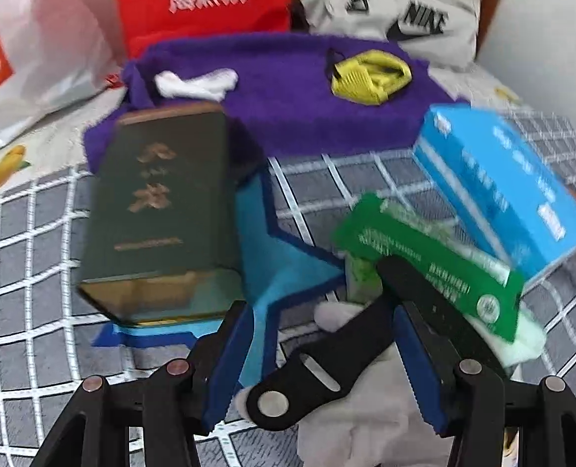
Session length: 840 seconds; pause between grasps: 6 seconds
Question: distance camera the spot near (359, 426)
Answer: about 0.097 m

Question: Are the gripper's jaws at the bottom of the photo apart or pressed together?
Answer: Apart

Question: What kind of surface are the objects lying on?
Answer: They are lying on a patterned cloth with dark and light lines.

Question: Distance from the surface at (455, 96) to the surface at (448, 400)?
Answer: about 0.418 m

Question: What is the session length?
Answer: 840 seconds

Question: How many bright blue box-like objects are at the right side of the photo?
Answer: One

Question: Check whether the distance from the camera to the spot near (329, 362) exceeds 0.2 m. True or false?
Answer: false

Question: how far away is the spot near (329, 362) from the spot near (359, 426)
Answer: about 0.029 m

